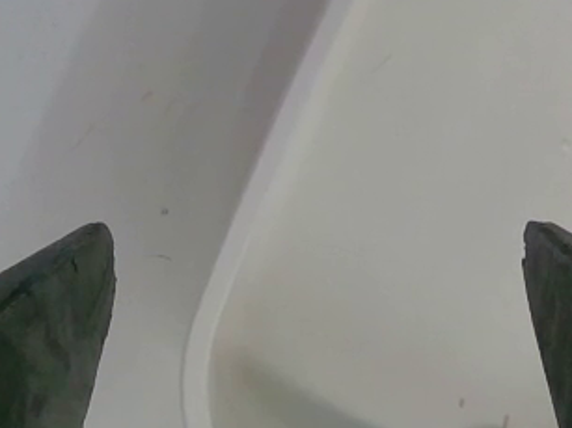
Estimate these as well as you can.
From where this photo was taken, how far away is the spot at pixel (418, 19)? (in inches) Spell it out.
fifteen inches
The spot at pixel (347, 268): how much farther than the spot at pixel (243, 244)? (in inches) Spell it out.
four inches
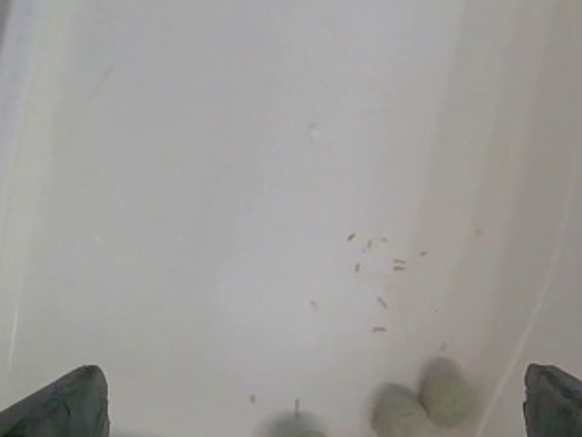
From where this photo was taken, how far away is the spot at pixel (479, 341)? (in inches) Spell it out.
eighteen inches
The spot at pixel (463, 74): how much farther than the spot at pixel (188, 182)? (in inches) Spell it out.
three inches
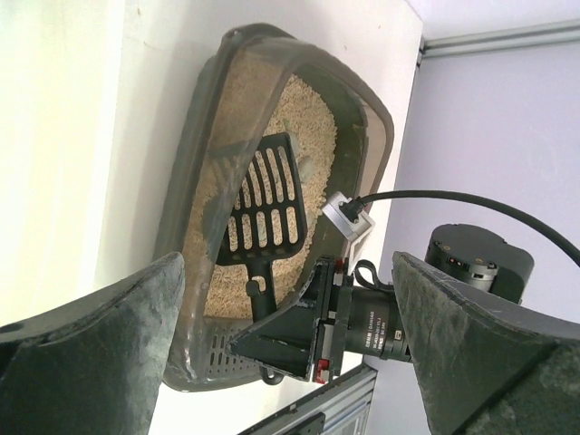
From where this photo was taken, how far away is the spot at pixel (555, 68)? (in inches) Spell it out.
twenty-four inches
The spot at pixel (507, 126): how much farther than the spot at pixel (69, 70)? (in inches) Spell it out.
eighteen inches
